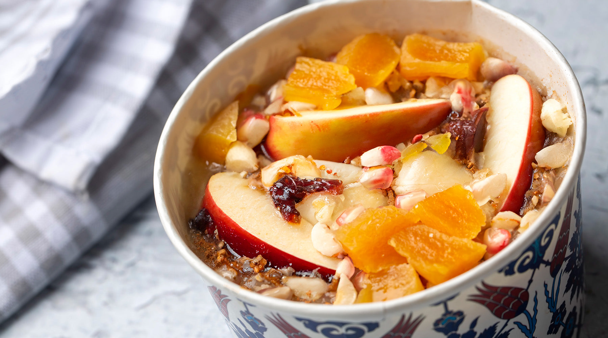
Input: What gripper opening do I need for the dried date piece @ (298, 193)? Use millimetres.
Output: 13 millimetres.
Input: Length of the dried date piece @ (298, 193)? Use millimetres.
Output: 19 millimetres.
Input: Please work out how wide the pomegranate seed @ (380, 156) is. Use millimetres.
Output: 5 millimetres.
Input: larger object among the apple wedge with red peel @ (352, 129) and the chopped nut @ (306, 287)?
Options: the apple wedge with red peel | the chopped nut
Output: the apple wedge with red peel
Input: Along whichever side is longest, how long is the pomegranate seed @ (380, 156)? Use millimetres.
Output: 11 millimetres.
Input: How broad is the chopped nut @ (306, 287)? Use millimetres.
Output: 6 millimetres.
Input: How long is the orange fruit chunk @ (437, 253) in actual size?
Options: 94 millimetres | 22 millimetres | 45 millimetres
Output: 22 millimetres
